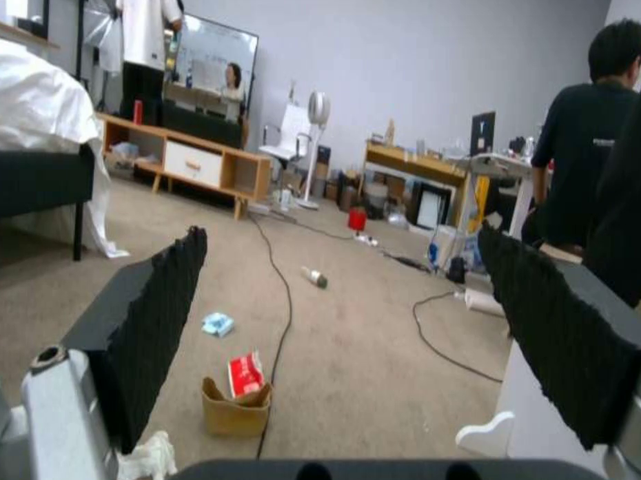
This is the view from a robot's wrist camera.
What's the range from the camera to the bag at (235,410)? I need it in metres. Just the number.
0.732

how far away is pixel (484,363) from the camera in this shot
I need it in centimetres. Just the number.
141.2

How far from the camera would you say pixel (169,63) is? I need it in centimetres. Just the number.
367.0

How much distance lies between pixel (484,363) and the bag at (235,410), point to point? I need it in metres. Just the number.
1.117

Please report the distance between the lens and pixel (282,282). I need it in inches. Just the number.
65.1

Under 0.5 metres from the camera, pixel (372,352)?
no

